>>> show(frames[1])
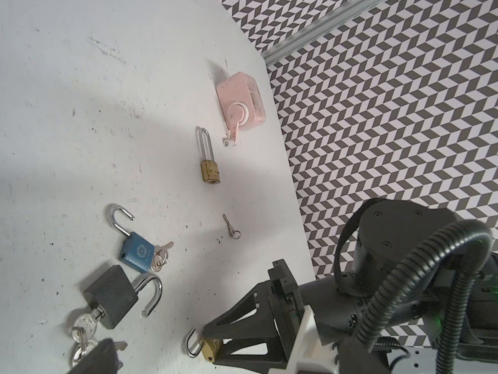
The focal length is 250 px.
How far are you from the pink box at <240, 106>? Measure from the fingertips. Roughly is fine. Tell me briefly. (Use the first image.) Looks like 381 mm.
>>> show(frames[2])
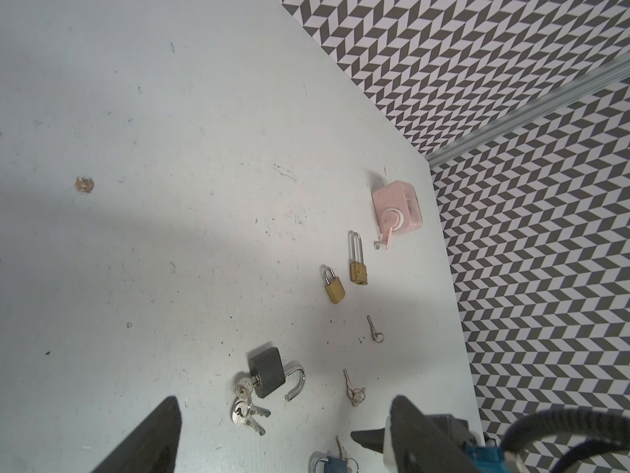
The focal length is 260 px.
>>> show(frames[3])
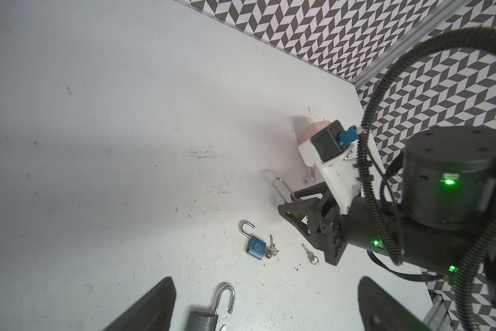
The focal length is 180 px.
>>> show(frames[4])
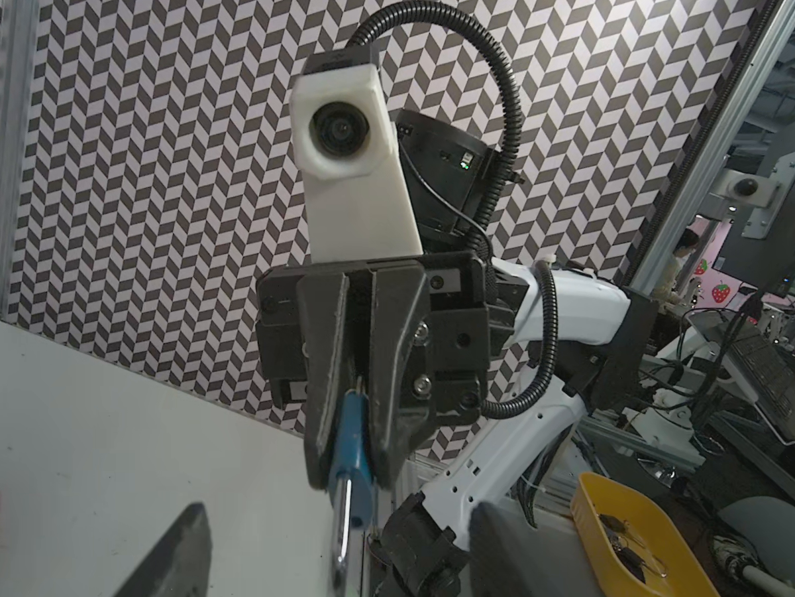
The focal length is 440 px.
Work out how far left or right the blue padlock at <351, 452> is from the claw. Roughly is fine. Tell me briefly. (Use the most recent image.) Best guess: 5 mm right.
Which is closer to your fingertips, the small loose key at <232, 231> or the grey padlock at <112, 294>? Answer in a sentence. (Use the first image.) It's the grey padlock that's closer.
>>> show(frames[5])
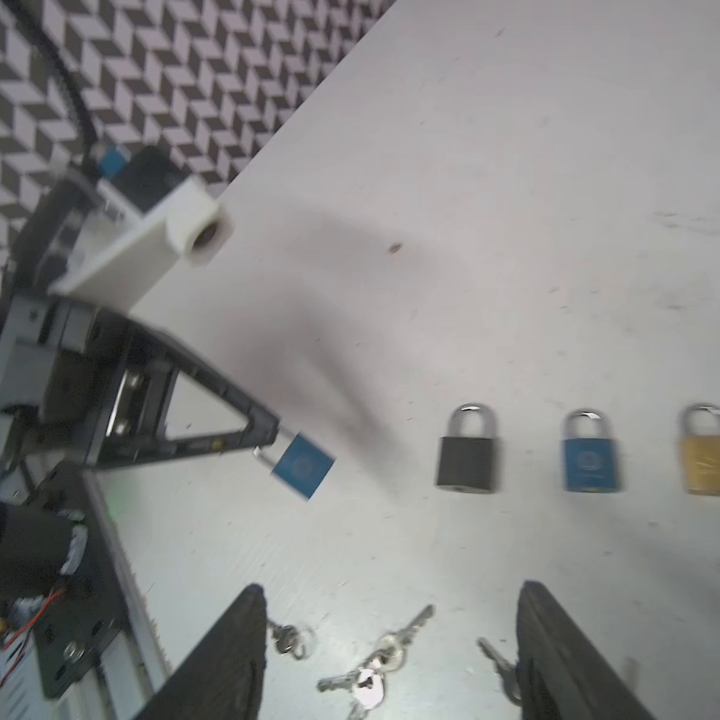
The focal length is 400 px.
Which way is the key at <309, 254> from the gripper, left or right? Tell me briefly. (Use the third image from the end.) Should be right.
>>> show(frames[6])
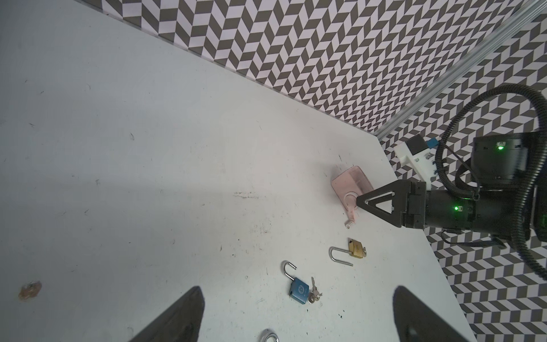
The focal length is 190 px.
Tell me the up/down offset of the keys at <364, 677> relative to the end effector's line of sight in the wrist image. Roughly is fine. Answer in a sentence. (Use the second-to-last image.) The keys at <364, 677> are 137 mm down.
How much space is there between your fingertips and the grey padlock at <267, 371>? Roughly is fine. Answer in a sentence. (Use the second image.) I estimate 146 mm.
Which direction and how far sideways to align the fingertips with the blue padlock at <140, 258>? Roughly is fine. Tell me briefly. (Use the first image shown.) Close to 68 mm left.
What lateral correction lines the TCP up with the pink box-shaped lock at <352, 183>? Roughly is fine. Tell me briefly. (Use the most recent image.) Looks like 125 mm right.
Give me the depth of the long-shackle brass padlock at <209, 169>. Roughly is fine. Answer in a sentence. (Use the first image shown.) I'd say 342 mm.
